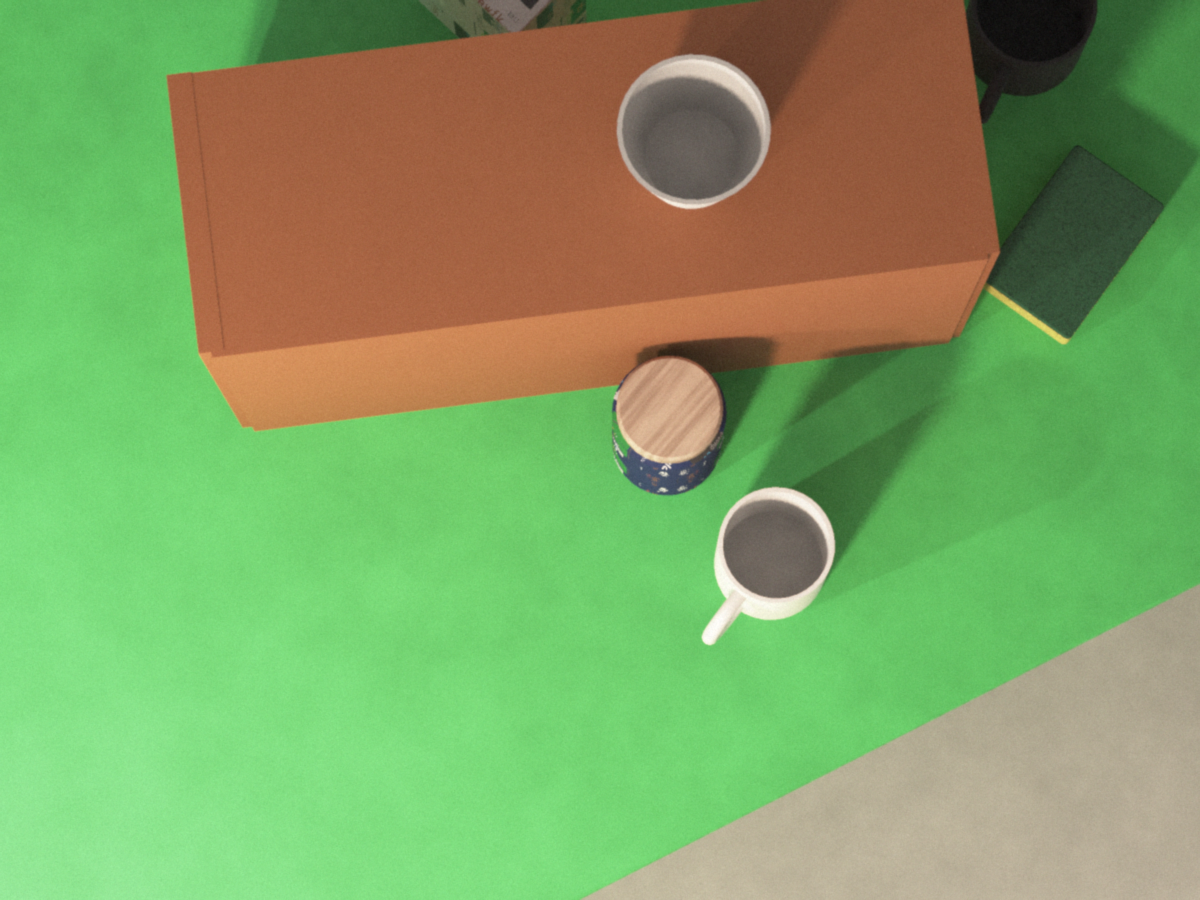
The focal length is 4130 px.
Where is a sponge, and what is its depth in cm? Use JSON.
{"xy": [1071, 244], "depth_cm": 279.4}
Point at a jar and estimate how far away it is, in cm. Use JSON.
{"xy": [668, 425], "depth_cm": 265.1}
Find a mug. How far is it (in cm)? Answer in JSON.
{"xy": [1026, 44], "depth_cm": 283.8}
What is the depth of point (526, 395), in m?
2.802
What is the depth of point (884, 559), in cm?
279.1
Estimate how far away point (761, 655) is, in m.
2.782
